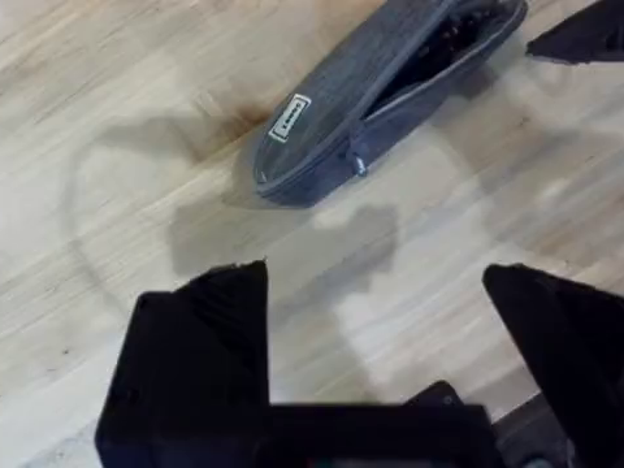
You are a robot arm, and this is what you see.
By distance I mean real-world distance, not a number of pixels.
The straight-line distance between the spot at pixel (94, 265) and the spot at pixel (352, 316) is 22.9 cm.
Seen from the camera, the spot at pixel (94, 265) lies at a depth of 37.9 cm.
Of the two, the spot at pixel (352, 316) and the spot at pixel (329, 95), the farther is the spot at pixel (352, 316).
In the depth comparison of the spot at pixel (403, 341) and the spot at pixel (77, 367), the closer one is the spot at pixel (77, 367).
